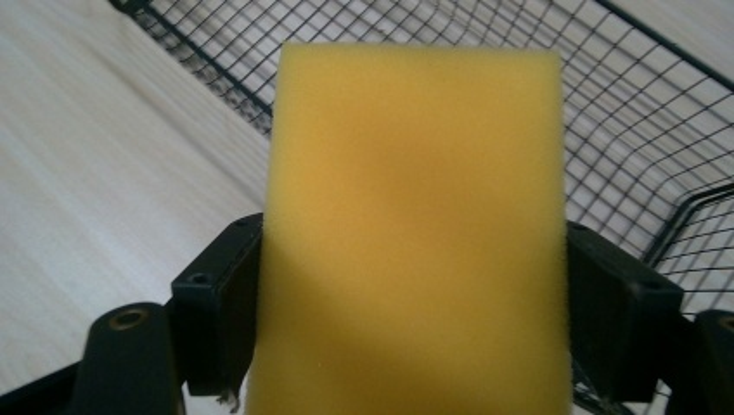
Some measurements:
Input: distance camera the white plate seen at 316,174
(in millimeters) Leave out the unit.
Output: No white plate in this image.
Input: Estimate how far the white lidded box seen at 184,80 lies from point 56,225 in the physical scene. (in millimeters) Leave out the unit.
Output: Not in the image.
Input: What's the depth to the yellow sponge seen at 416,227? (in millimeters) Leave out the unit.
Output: 75
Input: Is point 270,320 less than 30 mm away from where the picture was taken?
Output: Nope.
